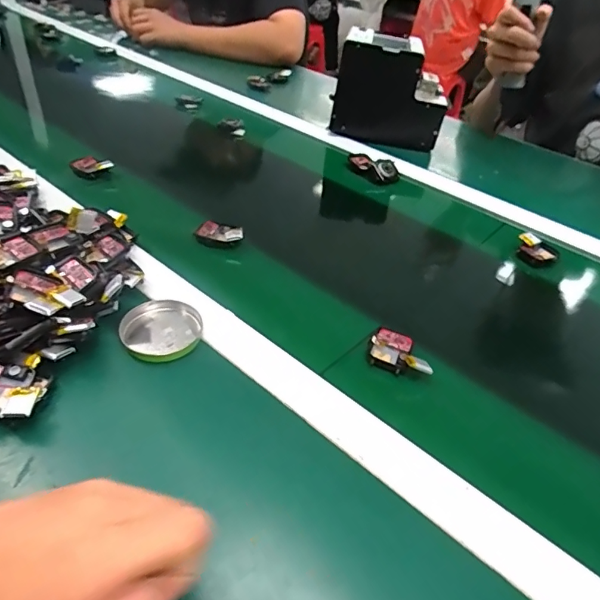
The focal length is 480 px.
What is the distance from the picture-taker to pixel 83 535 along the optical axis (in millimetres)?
187

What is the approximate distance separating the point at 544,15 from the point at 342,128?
322 millimetres

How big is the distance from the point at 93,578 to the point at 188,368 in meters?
0.211

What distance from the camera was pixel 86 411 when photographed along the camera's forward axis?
1.147ft

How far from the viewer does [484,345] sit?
1.020 m

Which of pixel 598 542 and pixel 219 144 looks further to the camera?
pixel 219 144

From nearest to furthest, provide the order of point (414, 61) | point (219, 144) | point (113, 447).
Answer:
point (113, 447)
point (414, 61)
point (219, 144)

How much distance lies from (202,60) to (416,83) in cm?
59.8

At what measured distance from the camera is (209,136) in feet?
4.691

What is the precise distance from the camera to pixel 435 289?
98.1 cm

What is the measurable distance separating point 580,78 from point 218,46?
750mm

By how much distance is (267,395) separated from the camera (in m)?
0.366

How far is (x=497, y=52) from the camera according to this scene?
71.4cm

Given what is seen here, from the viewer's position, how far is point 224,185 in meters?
1.625

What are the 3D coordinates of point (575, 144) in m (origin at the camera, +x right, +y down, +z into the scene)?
(0.501, -0.283, 0.868)

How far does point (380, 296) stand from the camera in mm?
1005

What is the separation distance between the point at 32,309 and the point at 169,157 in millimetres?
1246

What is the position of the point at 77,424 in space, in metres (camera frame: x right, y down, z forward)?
(-0.160, 0.090, 0.344)

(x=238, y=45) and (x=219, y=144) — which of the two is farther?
(x=219, y=144)

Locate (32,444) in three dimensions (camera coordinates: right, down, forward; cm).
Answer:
(-18.2, 9.9, 32.6)

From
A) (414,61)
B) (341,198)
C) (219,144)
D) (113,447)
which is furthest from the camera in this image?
(219,144)

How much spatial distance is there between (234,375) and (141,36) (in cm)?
101.3

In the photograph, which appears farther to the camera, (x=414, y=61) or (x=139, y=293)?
(x=414, y=61)
